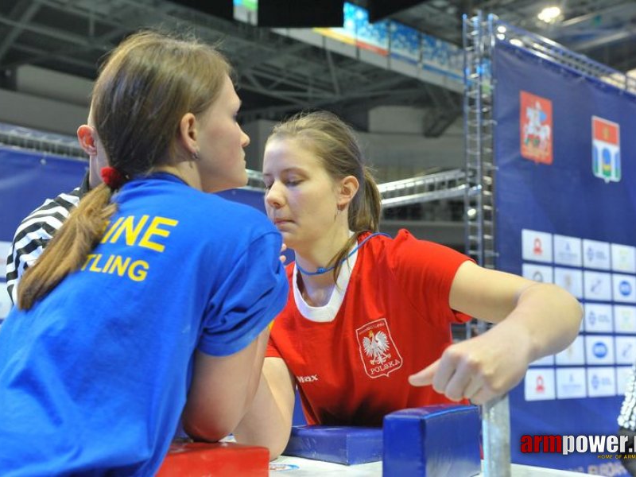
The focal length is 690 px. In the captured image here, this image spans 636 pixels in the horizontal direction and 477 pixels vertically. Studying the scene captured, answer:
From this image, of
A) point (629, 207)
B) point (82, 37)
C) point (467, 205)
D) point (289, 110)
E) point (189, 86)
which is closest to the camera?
point (189, 86)

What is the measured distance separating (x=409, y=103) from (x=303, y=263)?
35.3 feet

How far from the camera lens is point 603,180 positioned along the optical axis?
3493 mm

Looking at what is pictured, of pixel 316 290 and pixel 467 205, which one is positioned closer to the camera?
pixel 316 290

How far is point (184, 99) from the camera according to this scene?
0.78 m

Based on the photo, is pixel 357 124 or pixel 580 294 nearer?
pixel 580 294

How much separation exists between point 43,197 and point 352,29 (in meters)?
5.21

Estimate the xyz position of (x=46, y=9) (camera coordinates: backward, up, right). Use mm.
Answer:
(-7863, 2581, -3065)

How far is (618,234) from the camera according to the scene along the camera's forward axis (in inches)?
139

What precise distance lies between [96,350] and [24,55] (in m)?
9.58

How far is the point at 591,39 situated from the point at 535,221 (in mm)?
5842

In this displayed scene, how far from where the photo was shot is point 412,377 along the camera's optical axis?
56 cm

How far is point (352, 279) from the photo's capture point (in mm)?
1359

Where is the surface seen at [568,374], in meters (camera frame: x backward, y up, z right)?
(-3.16, -0.63, 1.15)

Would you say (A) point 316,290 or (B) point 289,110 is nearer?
(A) point 316,290

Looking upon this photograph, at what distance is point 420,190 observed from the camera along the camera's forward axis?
6.67m

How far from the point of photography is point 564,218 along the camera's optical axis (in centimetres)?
324

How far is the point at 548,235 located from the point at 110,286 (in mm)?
2771

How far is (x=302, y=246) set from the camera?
1.40m

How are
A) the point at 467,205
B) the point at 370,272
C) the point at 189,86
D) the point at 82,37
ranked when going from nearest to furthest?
the point at 189,86 < the point at 370,272 < the point at 467,205 < the point at 82,37

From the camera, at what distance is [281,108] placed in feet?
36.1

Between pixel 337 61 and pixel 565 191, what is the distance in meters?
6.76

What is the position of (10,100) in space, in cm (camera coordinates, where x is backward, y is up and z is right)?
(-859, 170, -379)
